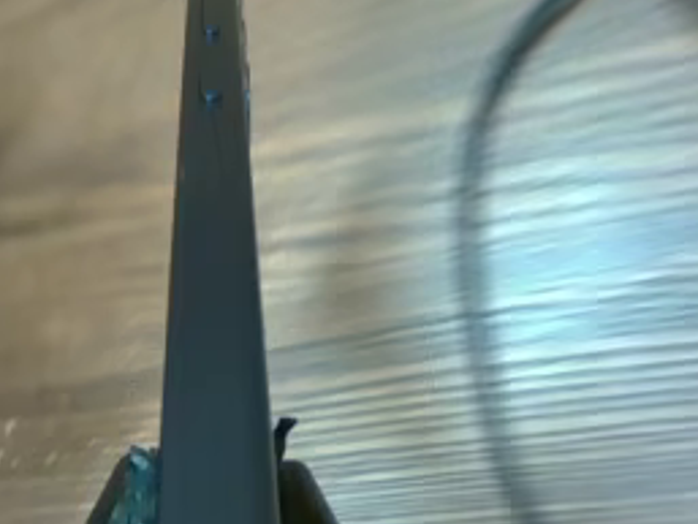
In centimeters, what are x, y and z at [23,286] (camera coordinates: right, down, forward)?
(-12.0, 0.9, 31.4)

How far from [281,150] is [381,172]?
3.6 centimetres

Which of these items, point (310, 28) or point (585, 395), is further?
point (310, 28)

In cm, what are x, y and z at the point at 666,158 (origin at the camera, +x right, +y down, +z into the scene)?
(9.6, -3.2, 28.0)

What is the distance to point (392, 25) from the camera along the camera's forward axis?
1.004 feet

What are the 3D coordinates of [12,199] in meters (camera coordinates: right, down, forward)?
(-0.128, -0.023, 0.321)

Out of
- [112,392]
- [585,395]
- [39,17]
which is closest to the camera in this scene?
[585,395]

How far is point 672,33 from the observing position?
0.941 ft

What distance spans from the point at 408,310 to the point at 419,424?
0.115 feet

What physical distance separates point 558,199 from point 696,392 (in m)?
0.067

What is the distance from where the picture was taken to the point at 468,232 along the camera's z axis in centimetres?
28.7

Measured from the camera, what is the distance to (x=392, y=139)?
0.977 ft

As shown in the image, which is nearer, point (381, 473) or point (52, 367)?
point (381, 473)

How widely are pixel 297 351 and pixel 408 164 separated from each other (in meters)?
0.072

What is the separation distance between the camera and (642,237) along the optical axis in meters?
0.277

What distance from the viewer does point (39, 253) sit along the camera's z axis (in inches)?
12.39

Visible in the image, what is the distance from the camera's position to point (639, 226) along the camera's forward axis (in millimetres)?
278

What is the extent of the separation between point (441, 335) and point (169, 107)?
12.7 cm

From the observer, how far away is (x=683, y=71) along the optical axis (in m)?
0.284

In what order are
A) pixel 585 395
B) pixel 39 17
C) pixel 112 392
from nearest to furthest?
pixel 585 395
pixel 112 392
pixel 39 17

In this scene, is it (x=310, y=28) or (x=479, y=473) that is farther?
(x=310, y=28)

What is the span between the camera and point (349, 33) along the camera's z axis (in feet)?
1.012

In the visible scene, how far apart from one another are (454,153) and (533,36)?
0.155ft
